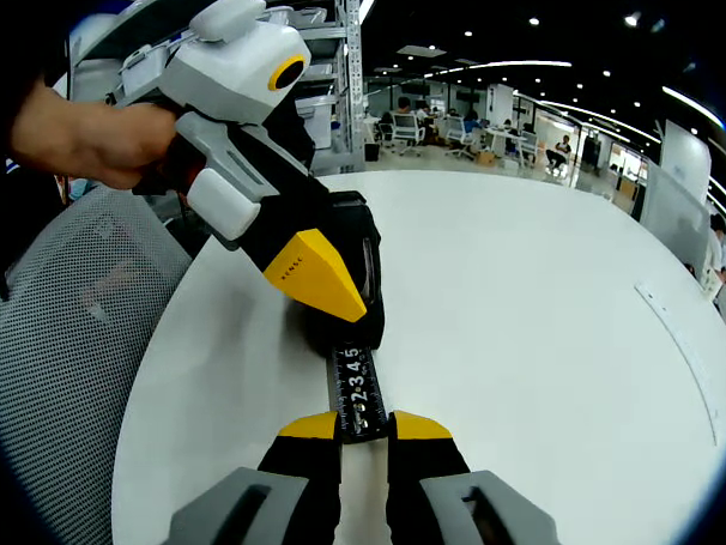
From where the camera stands, is the spot at pixel [437, 76] or the spot at pixel [503, 411] closer?
spot at pixel [503, 411]
Could you work out the distance between the spot at pixel [503, 411] and the spot at pixel [546, 107] in centimeters?
613.8
Calculate the distance from the spot at pixel [478, 304] to the spot at pixel [394, 217]. Answer in centimeters.
17.0
